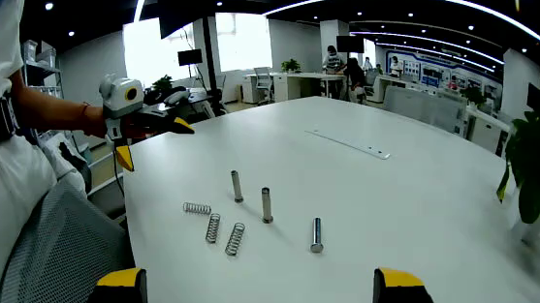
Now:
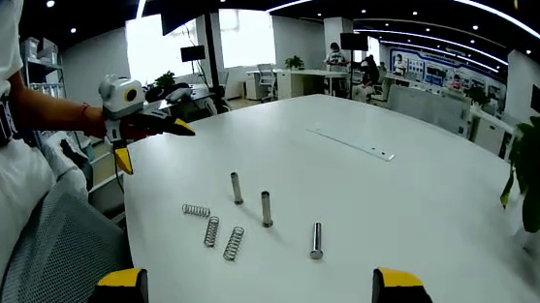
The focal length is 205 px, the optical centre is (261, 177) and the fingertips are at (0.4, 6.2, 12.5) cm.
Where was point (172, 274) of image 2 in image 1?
[172, 273]
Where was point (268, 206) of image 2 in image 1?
[268, 202]
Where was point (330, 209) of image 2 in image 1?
[328, 206]
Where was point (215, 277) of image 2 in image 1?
[216, 275]
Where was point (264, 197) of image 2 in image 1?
[264, 194]
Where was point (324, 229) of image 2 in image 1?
[323, 224]
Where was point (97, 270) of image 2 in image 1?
[98, 268]
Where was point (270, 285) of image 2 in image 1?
[272, 279]
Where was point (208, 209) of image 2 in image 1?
[209, 207]
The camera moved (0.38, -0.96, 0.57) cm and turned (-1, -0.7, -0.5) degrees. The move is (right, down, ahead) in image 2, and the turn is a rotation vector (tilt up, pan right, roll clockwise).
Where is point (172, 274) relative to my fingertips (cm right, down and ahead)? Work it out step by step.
Match in image 1: (172, 273)
Lens distortion: too large to triangulate
Depth: about 23.5 cm
Right of the camera: about -12.0 cm
Down from the camera: about 13.1 cm
Offset = (right, down, depth) - fingertips = (-12.0, 13.1, 23.5) - (0.4, 6.2, 12.5) = (-12.4, 6.9, 11.0) cm
Would the fingertips close on that exact spot? no
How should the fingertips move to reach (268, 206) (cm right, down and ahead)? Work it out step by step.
Match in image 1: (268, 202)
Lens distortion: small
Corrected for the turn = (268, 202) rotated by (1, 0.7, 0.5) degrees = (270, 198)
Parallax in y = 198 - 206 = -8 px, too small to triangulate
Depth: about 28.7 cm
Right of the camera: about 0.9 cm
Down from the camera: about 4.2 cm
Offset = (right, down, depth) - fingertips = (0.9, 4.2, 28.7) - (0.4, 6.2, 12.5) = (0.5, -2.0, 16.2) cm
Would the fingertips close on that exact spot? no
